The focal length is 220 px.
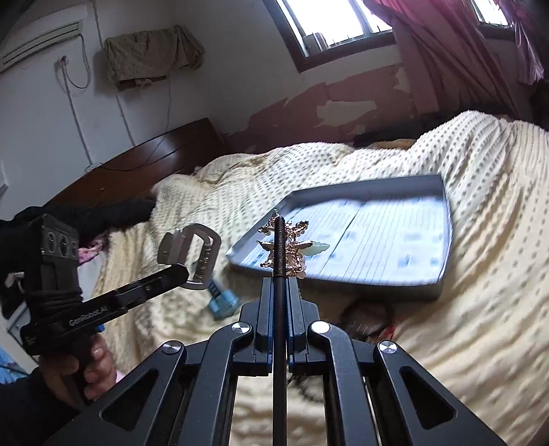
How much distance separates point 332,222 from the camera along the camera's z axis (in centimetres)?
38.5

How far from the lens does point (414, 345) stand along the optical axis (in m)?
0.140

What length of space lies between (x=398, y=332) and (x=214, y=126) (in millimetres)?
1913

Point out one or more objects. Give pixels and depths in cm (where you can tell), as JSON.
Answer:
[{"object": "grey tray", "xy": [444, 208]}, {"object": "dark stick", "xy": [279, 309], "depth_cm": 9.9}]

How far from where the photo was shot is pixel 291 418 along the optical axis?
0.410 ft

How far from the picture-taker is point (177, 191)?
90.8cm

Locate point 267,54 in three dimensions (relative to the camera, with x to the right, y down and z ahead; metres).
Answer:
(-0.047, -1.111, 1.148)

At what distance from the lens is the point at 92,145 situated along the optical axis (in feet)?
3.251

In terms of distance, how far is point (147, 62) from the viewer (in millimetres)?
1084

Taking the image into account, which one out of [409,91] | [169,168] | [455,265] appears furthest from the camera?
[169,168]

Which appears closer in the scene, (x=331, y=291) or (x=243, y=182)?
(x=331, y=291)

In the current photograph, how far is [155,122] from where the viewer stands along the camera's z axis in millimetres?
1309

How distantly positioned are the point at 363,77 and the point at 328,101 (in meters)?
0.272

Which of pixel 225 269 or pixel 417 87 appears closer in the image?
pixel 225 269

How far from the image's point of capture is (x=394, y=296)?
18.8cm

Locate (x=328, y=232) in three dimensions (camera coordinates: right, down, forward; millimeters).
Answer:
(91, 16, 363)

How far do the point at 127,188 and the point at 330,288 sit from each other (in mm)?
1351

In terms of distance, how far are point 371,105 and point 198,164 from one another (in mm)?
1238
